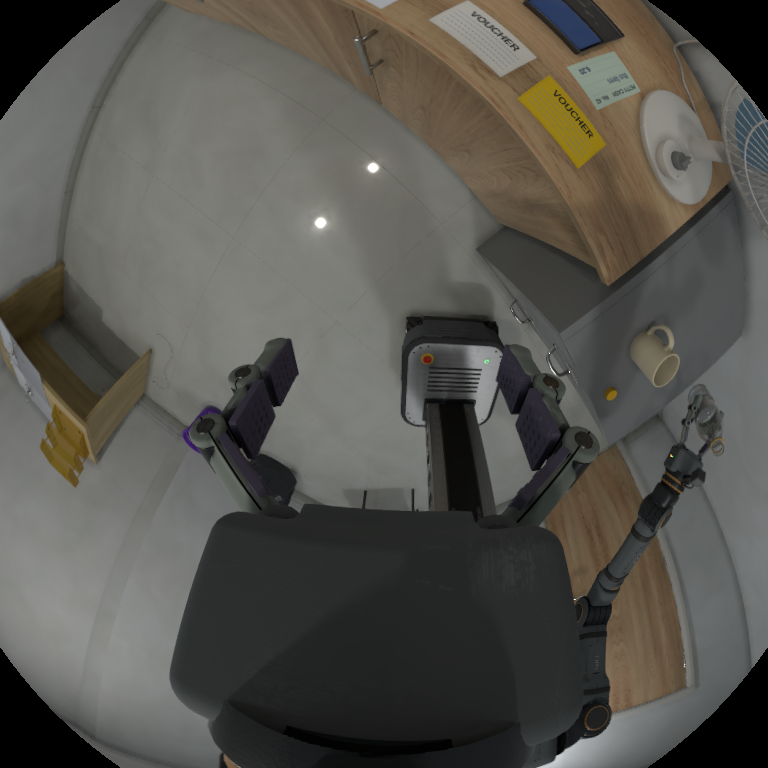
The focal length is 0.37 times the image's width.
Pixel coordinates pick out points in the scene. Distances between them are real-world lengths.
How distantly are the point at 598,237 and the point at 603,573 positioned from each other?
68.8cm

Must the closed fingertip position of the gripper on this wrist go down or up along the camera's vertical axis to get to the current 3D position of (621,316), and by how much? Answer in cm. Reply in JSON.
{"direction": "up", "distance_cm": 11.4}

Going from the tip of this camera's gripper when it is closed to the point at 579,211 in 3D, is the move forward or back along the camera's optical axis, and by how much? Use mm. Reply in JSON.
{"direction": "forward", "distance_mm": 140}

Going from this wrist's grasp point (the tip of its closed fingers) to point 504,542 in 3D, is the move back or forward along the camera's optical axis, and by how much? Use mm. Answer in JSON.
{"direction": "back", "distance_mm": 95}

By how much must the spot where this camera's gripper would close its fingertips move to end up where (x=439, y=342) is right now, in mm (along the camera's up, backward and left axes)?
(135, -846, -192)

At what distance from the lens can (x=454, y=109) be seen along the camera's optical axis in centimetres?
31.5

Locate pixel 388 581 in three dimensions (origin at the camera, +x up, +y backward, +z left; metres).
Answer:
(-0.033, -0.039, -0.001)

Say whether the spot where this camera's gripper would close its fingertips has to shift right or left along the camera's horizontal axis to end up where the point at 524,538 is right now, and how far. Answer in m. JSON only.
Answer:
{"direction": "right", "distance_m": 0.021}

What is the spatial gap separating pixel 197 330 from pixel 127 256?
66.3 centimetres

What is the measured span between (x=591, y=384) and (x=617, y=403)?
13.3 cm

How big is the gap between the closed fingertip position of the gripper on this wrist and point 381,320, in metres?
1.108

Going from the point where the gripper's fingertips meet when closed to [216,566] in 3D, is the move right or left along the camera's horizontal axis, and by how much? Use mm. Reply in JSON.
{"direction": "left", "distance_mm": 38}

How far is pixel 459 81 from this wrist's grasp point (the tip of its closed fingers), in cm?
39.8

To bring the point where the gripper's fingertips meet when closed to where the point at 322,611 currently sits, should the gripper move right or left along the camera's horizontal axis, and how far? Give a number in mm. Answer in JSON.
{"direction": "left", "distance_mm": 17}

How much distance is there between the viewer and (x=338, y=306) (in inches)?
46.58

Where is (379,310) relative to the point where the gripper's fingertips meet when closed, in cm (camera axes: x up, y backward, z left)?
(30.4, -104.6, 2.6)

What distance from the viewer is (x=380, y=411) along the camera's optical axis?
61.51 inches

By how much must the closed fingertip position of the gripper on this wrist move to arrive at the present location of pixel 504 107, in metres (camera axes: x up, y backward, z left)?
(0.337, -0.068, -0.146)

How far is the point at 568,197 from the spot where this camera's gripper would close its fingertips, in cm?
37.6

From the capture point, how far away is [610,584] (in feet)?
1.195
